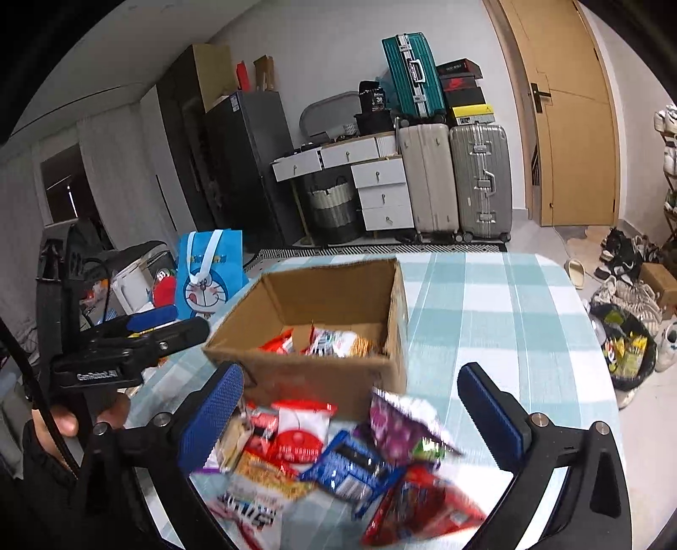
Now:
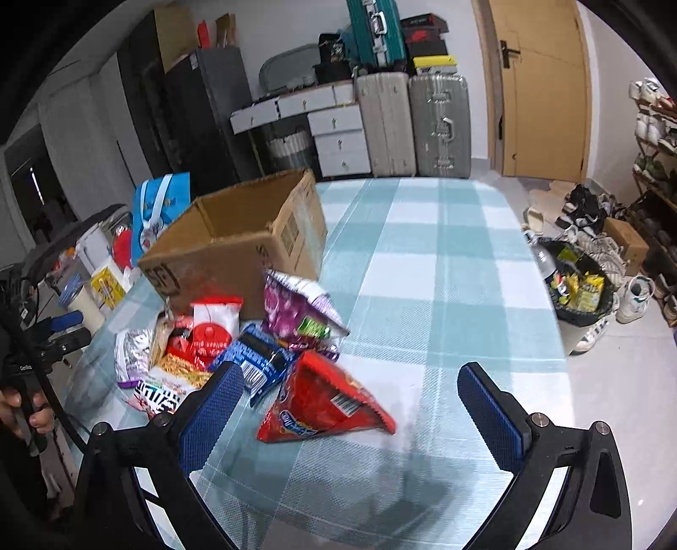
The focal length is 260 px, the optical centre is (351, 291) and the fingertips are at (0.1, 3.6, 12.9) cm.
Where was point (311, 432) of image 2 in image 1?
[422, 539]
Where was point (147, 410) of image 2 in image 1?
[235, 520]
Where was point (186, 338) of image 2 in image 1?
[268, 439]
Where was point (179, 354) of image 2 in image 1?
[259, 455]
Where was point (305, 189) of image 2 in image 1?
[399, 287]
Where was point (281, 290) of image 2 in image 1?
[391, 410]
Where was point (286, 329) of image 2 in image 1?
[398, 450]
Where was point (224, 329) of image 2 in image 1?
[315, 437]
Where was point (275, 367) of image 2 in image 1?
[380, 481]
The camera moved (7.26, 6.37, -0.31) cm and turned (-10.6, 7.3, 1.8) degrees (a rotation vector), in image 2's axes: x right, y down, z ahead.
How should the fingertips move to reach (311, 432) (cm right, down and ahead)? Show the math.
Match in image 1: (422, 539)
Lens distortion: too large to triangulate
Estimated depth ≈ 17.1 cm
Right of the camera ≈ -2.9 cm
Down from the camera ≈ 10.4 cm
From the fingertips = (right, down, depth) - fingertips = (-2.9, 10.4, 17.1) - (0.1, 3.6, 12.9) = (-3.0, 6.8, 4.2) cm
Between the fingers? no
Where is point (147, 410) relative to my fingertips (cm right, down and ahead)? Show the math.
Match in image 1: (235, 520)
Lens distortion: too large to triangulate
Estimated depth ≈ 16.1 cm
Right of the camera ≈ -18.4 cm
Down from the camera ≈ 10.7 cm
From the fingertips = (right, down, depth) - fingertips = (-18.4, 10.7, 16.1) - (0.1, 3.6, 12.9) = (-18.5, 7.1, 3.2) cm
Between the fingers? no
